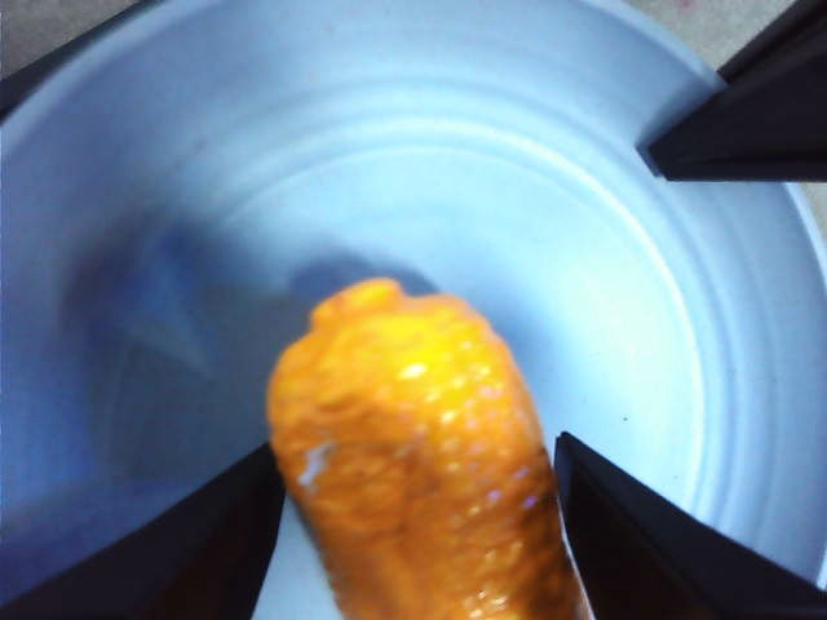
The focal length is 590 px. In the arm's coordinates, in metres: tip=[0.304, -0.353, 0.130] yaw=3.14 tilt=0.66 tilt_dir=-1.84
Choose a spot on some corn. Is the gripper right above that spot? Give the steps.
Corn: pixel (414, 452)
Going straight down, the gripper lands at: (427, 451)
Offset right in the picture ≈ -0.007 m
Offset up in the picture ≈ -0.001 m
Picture right, in the arm's axes = (cos(yaw), sin(yaw)) = (cos(3.14), sin(3.14)) = (-1.000, 0.002)
Picture up, in the arm's axes = (-sin(yaw), cos(yaw)) = (-0.002, -1.000)
Move = offset right * picture right + offset up * picture up = -0.007 * (-1.000, 0.002) + (-0.001) * (-0.002, -1.000) = (0.007, 0.001) m
Target = tip + move = (0.304, -0.353) + (0.007, 0.001) = (0.311, -0.352) m
Distance to move = sqrt(0.007^2 + 0.001^2) = 0.007 m
Lined up (within 0.02 m)? 0.007 < 0.02, so yes
